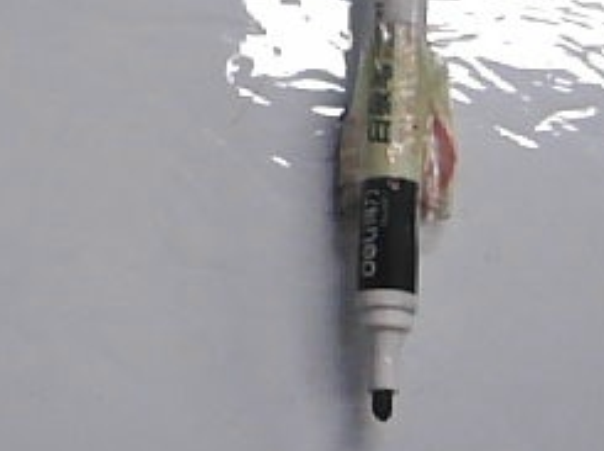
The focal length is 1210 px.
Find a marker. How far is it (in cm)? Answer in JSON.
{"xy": [393, 75], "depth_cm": 30.1}
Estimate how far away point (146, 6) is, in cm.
33.6
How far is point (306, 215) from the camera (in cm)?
31.7
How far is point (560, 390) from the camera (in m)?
0.30
